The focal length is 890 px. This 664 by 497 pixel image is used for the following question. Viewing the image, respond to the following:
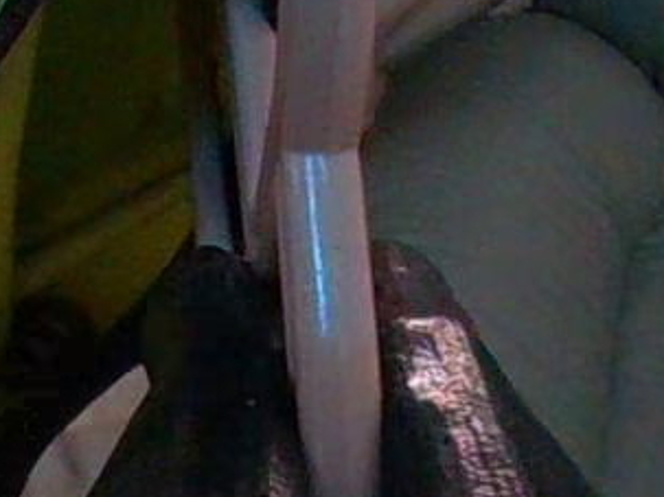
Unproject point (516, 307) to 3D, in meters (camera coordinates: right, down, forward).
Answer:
(0.119, 0.038, 0.592)

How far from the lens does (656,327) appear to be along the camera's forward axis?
28.89 inches

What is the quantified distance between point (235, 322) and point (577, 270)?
586mm

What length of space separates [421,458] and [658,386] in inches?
27.38

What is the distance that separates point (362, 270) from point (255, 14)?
1.14 inches

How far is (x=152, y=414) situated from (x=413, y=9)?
27.60 inches

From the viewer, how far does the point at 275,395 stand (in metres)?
0.066

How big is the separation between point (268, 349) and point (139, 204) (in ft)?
0.268

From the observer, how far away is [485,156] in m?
0.677

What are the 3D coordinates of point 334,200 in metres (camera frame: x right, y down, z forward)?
(0.000, -0.004, 0.068)

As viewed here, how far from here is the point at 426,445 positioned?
0.207 feet

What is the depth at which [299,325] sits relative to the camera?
66mm

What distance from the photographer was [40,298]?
0.155 m

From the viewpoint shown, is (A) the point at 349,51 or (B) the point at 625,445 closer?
(A) the point at 349,51

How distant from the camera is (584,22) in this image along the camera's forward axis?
31.42 inches

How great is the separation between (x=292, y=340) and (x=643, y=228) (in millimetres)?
680

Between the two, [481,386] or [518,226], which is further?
[518,226]

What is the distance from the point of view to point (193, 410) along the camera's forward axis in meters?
0.063

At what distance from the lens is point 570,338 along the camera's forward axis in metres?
0.598

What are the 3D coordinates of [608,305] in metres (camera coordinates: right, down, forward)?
(0.190, 0.039, 0.635)
